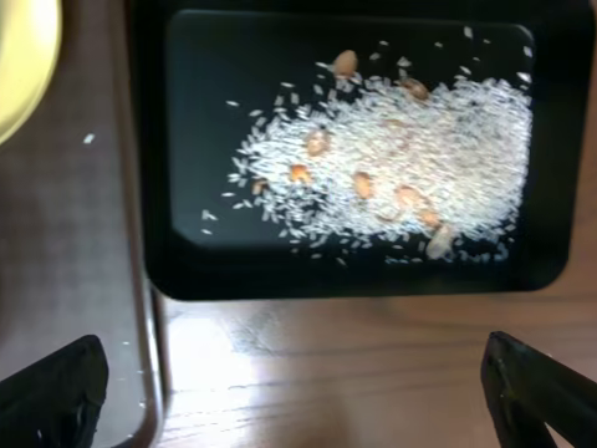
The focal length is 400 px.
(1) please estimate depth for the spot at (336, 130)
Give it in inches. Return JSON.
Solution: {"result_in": 10.8}
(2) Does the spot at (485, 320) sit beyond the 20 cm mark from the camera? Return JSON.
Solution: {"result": true}
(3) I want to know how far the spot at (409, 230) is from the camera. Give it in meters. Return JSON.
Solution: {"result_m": 0.292}
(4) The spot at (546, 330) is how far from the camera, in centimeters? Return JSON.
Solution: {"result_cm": 32.7}
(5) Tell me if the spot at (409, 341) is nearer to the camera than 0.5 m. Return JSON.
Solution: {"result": true}
